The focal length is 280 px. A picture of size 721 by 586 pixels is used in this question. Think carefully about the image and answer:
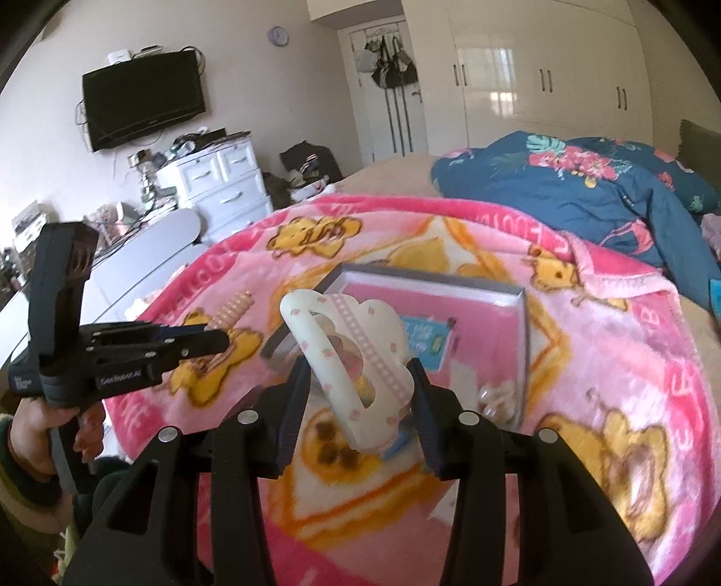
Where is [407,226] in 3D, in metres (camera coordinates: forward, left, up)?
(0.613, -0.112, 0.160)

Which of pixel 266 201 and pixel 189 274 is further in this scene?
pixel 266 201

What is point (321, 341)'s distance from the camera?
10.9 cm

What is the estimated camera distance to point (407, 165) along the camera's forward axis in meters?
1.319

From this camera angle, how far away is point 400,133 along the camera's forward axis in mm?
2898

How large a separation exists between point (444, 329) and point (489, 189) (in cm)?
39.7

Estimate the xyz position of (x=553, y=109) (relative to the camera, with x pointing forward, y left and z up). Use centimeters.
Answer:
(154.2, -171.6, 163.8)

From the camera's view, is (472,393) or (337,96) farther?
(337,96)

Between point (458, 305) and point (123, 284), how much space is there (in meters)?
1.249

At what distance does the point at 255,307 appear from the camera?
46.3 centimetres

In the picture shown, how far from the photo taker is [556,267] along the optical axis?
1.313 ft

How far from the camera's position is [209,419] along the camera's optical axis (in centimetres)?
28.3

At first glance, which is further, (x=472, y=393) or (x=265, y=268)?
(x=265, y=268)

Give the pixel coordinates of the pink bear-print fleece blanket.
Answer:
(609, 361)

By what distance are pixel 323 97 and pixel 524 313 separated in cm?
300.4

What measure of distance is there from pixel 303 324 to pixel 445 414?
0.066 m

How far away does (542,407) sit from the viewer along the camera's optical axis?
0.238 m

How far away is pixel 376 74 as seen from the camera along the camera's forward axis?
8.061 ft
